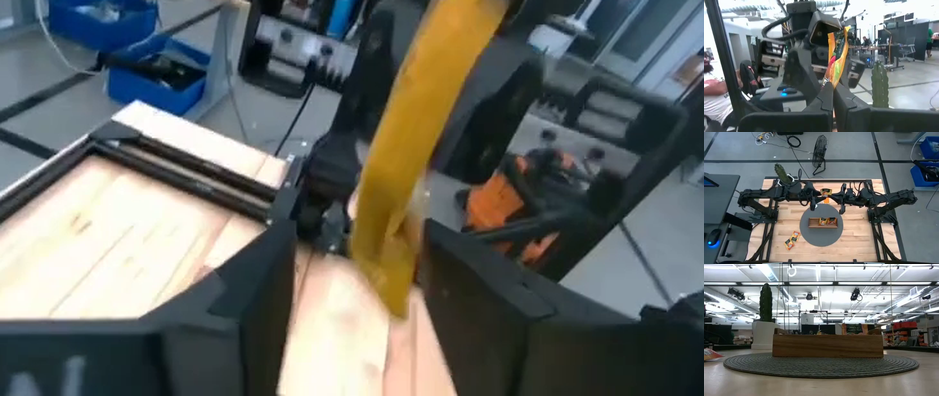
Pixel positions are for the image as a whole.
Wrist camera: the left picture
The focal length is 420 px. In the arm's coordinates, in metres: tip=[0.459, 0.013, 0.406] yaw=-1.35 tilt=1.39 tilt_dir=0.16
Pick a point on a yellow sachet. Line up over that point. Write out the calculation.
Yellow sachet: pixel (425, 137)
Spot straight below the gripper: (359, 240)
Offset right in the picture ≈ 0.004 m
Offset up in the picture ≈ 0.001 m
Picture right, in the arm's axes = (cos(yaw), sin(yaw)) = (cos(-1.35), sin(-1.35)) = (0.219, -0.976)
Picture up, in the arm's axes = (-sin(yaw), cos(yaw)) = (0.976, 0.219)
Move = offset right × picture right + offset up × picture up = 0.004 × (0.219, -0.976) + 0.001 × (0.976, 0.219) = (0.002, -0.004) m
Goal = tip + move = (0.459, 0.013) + (0.002, -0.004) = (0.461, 0.009) m
Distance to move = √(0.002² + (-0.004)²) = 0.004 m
Lined up to begin with (within 0.02 m)? 0.004 < 0.02, so yes
